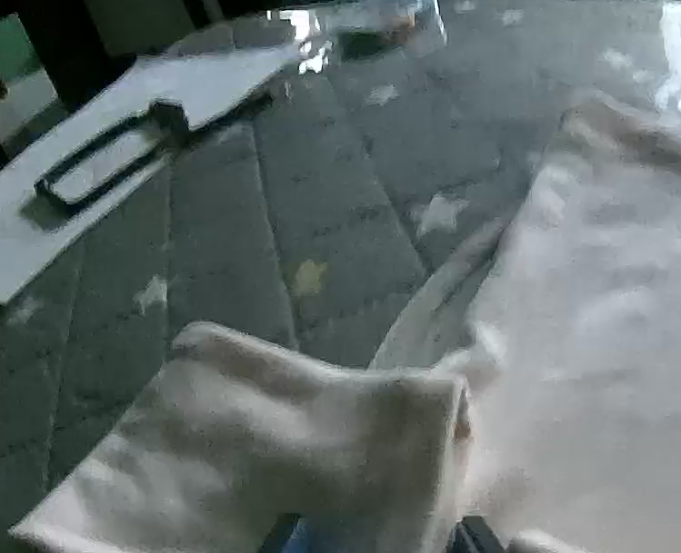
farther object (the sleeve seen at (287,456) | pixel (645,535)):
the sleeve seen at (287,456)
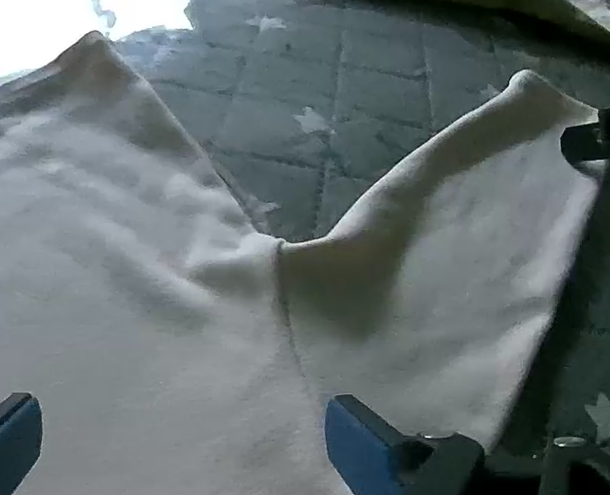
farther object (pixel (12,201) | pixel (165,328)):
pixel (12,201)
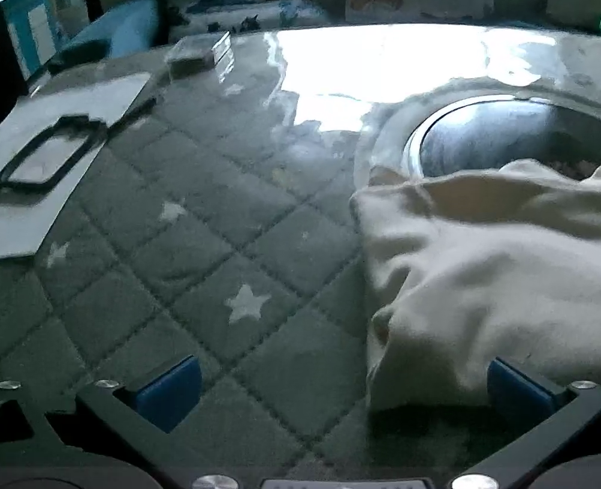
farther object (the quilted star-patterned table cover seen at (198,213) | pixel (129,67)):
pixel (129,67)
